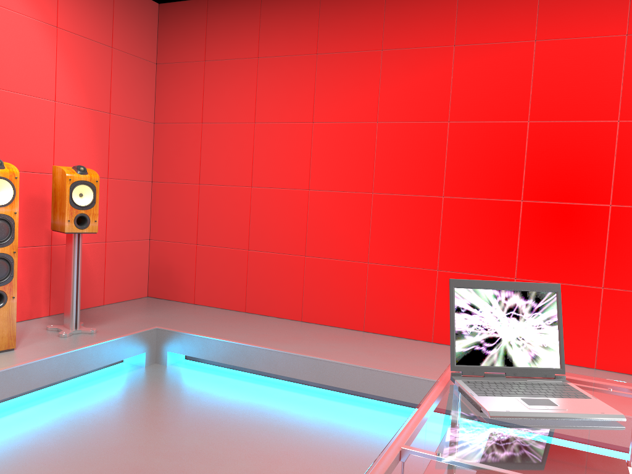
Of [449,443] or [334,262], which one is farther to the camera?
[334,262]

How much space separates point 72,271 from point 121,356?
614 mm

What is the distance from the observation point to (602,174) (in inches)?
129

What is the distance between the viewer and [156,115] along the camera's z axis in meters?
4.67

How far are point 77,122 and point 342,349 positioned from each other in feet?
8.16

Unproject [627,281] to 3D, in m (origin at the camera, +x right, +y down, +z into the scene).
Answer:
(1.85, 0.27, 3.25)

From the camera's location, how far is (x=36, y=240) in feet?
12.2

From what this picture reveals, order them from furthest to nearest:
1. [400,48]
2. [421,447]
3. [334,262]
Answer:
1. [334,262]
2. [400,48]
3. [421,447]

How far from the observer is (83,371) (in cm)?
318

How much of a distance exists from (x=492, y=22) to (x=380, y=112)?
91cm

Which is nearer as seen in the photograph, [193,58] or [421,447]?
[421,447]

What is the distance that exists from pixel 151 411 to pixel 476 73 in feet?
9.35

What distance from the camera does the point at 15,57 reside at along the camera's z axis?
3.48 metres

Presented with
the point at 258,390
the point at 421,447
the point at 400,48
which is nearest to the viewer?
the point at 421,447

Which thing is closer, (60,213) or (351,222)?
(60,213)

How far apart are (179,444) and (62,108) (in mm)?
2528

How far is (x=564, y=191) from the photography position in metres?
3.38

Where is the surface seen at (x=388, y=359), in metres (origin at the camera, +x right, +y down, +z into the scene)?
(0.44, 0.74, 3.29)

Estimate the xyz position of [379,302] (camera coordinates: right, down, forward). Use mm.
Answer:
(451, 464, 3900)

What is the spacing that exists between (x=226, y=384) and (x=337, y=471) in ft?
4.01

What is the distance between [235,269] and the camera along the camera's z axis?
4394 mm

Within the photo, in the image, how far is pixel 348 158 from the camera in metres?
3.96

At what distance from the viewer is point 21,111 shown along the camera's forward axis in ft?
11.7
